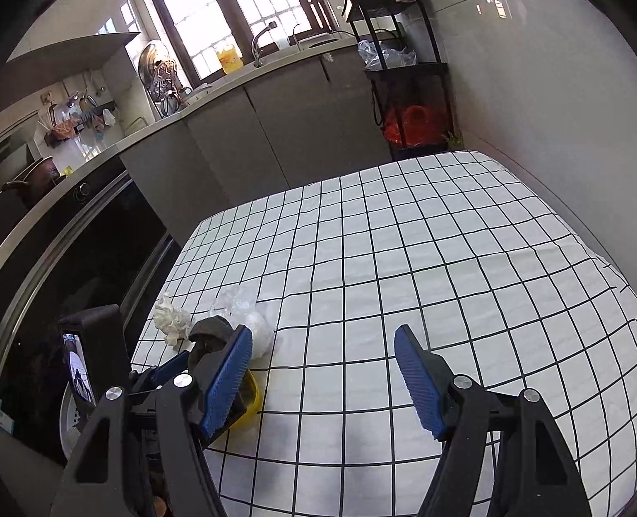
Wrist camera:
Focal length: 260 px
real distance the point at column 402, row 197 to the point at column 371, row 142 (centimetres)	82.8
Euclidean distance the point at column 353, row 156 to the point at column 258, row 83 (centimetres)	56.2
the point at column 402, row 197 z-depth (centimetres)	37.8
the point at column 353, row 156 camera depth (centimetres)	112.7
